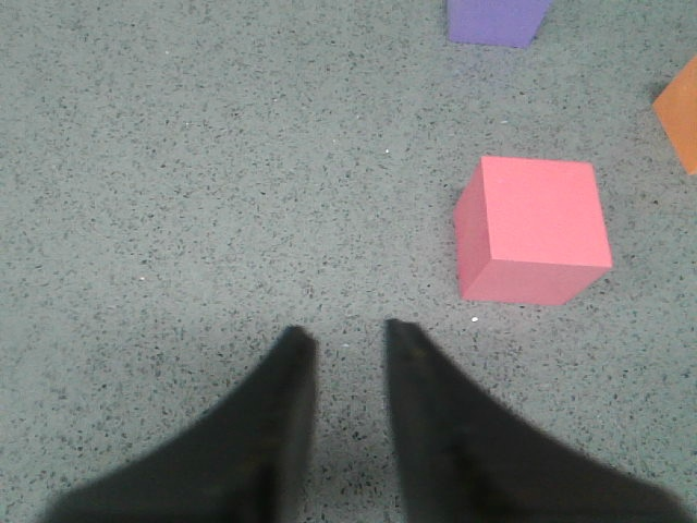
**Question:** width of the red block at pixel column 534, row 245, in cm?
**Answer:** 8.2 centimeters

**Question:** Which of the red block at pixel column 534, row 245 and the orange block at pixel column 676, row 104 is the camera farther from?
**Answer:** the orange block

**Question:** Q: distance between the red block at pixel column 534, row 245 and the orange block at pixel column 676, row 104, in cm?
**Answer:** 19.2 centimeters

